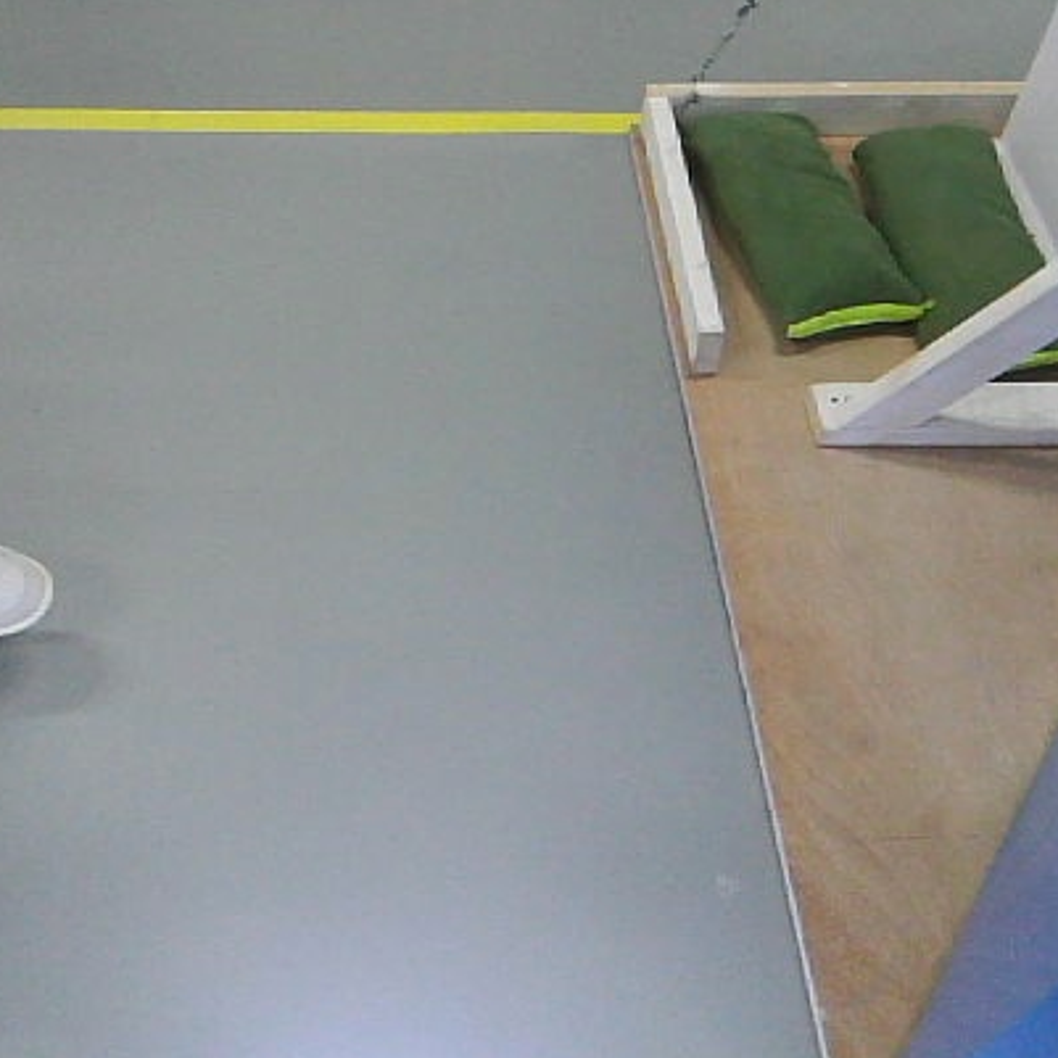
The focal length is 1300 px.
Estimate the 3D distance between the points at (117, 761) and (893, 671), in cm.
85.9
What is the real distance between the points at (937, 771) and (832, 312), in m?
0.640
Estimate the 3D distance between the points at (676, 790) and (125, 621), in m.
0.645
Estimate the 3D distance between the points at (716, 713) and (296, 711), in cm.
46.1
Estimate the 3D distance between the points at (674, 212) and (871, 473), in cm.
47.3
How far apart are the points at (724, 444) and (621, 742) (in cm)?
42.9
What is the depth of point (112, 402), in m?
1.718
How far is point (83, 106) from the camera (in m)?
2.107
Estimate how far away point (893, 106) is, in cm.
205.0
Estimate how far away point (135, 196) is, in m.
2.026
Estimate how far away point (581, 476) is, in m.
1.632
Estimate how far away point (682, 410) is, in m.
1.689
